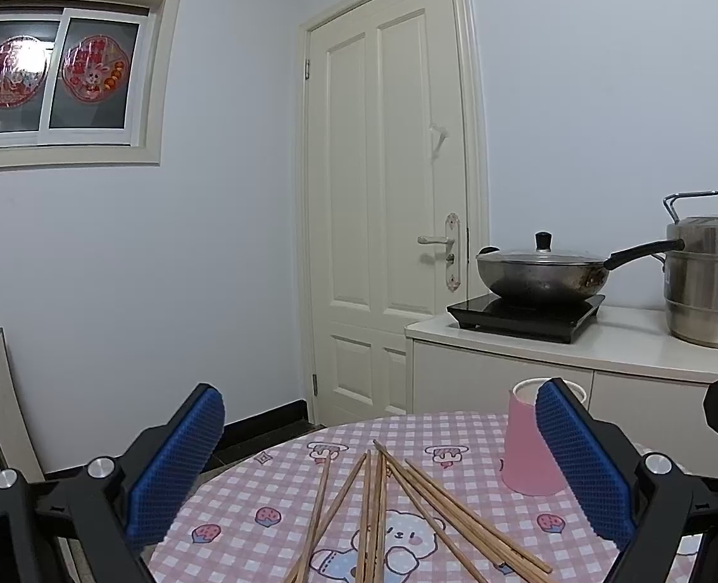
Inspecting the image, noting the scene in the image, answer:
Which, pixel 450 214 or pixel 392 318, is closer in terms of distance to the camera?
pixel 450 214

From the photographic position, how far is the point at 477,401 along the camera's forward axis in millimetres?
707

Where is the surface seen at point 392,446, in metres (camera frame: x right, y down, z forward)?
(0.041, 0.199, 0.475)

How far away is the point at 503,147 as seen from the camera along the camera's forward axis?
3.577ft

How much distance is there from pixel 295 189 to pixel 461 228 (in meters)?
0.892

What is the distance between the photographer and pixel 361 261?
5.161 feet

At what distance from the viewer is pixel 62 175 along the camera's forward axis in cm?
110.0

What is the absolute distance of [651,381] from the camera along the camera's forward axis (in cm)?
47.4

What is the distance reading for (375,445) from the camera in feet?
1.555

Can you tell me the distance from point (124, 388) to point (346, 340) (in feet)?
3.203

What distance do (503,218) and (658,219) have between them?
1.566 ft

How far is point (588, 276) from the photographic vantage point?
0.681 meters

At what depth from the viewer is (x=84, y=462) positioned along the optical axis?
3.933 ft

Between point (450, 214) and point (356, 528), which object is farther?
point (450, 214)

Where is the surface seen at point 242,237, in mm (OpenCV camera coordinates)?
(-516, -233, 1666)

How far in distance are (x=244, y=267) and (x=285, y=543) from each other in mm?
1496

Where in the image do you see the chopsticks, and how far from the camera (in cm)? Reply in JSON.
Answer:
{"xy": [381, 528], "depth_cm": 31.7}

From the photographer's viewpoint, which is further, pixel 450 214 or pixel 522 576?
pixel 450 214
